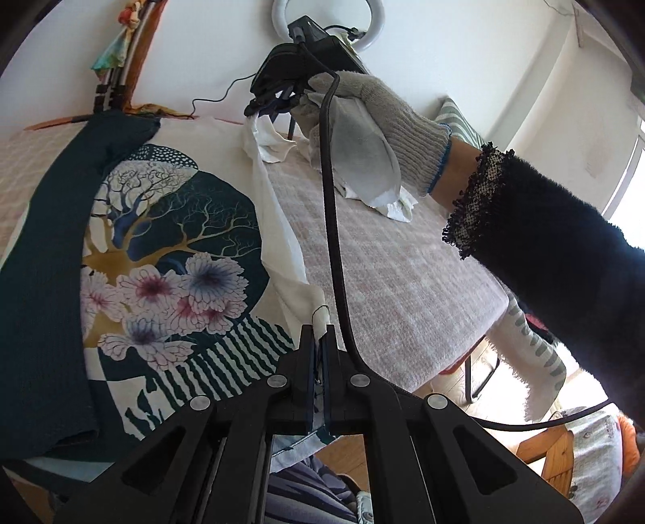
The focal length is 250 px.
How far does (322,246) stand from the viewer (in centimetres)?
26.9

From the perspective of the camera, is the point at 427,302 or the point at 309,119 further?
the point at 427,302

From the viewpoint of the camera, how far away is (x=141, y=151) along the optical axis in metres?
0.24

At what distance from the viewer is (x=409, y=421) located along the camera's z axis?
2.49 inches

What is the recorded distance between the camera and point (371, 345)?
0.653 ft

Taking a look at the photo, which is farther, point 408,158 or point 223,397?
point 408,158

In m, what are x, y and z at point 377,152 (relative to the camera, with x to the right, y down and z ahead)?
(0.044, -0.085, 0.167)

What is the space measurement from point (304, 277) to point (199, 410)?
112mm

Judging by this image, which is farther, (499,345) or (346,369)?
(499,345)

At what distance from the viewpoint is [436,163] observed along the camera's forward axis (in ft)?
0.52

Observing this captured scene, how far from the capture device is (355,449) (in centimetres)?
42.4

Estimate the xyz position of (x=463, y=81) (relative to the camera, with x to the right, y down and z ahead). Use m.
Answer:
(0.550, -0.702, 0.614)

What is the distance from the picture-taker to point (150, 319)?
4.95 inches

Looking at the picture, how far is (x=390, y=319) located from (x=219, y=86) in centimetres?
56.9

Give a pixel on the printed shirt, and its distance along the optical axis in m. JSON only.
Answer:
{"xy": [169, 258], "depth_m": 0.164}

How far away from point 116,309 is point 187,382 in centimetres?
6.6

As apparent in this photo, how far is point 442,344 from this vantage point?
242 millimetres

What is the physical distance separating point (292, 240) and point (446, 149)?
0.447ft
